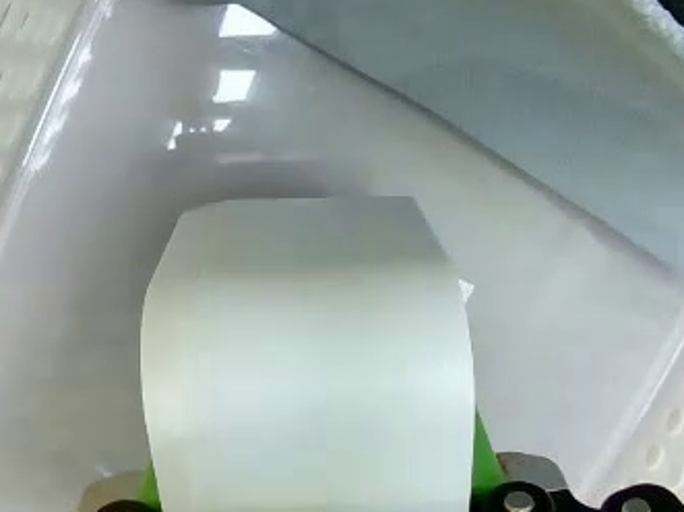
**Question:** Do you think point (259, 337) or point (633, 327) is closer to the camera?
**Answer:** The nearer one is point (259, 337).

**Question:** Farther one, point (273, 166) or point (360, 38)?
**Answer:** It's point (273, 166).

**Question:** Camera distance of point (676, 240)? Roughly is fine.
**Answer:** Looks like 155 mm.

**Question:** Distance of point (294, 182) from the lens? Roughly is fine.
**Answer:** Its depth is about 176 mm.

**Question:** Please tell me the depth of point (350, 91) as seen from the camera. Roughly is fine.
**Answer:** Looks like 172 mm.

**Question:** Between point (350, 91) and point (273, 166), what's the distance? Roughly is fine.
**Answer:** Just about 25 mm.

